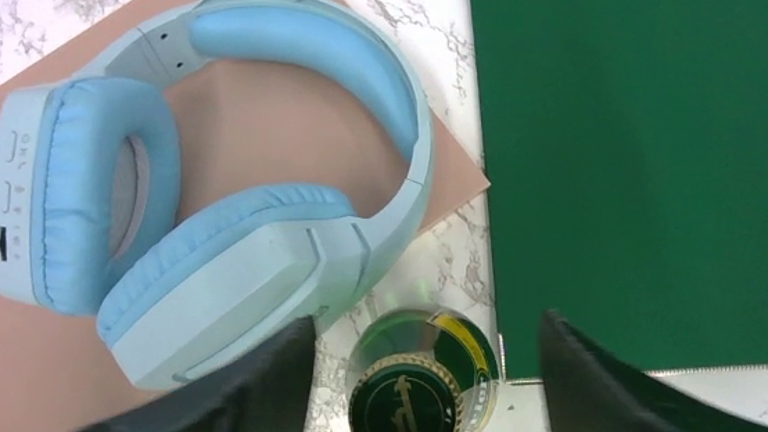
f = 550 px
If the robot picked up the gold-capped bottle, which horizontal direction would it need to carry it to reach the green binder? right
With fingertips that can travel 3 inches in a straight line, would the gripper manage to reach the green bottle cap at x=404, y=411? yep
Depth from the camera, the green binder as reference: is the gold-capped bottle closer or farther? closer
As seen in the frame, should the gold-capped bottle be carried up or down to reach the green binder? up
